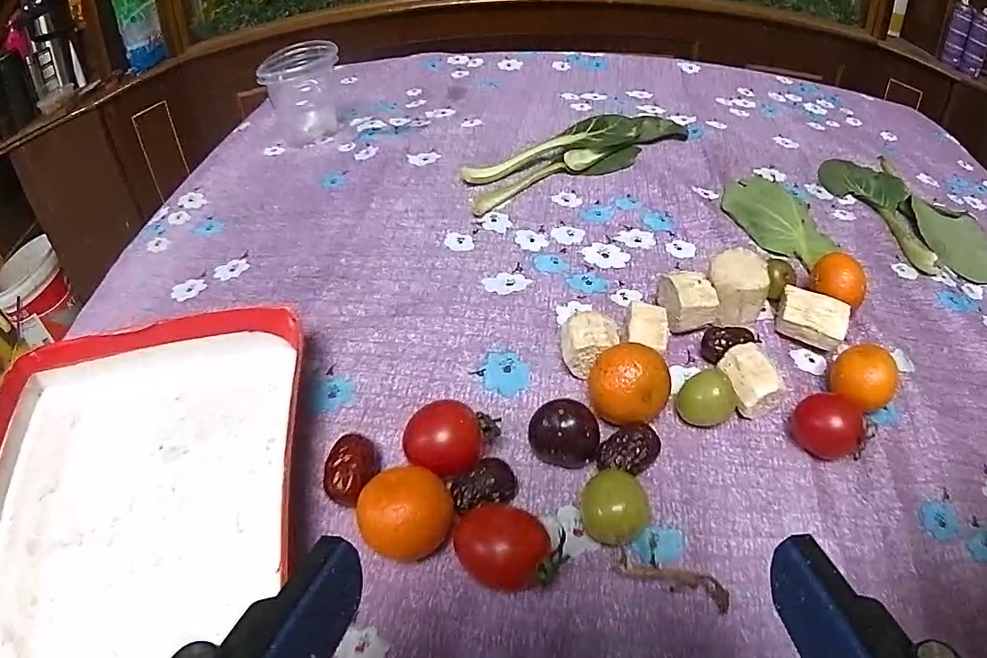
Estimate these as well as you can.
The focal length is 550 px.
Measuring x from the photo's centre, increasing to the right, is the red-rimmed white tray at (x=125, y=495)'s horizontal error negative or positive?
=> negative
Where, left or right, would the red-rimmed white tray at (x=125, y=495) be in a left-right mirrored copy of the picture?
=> right
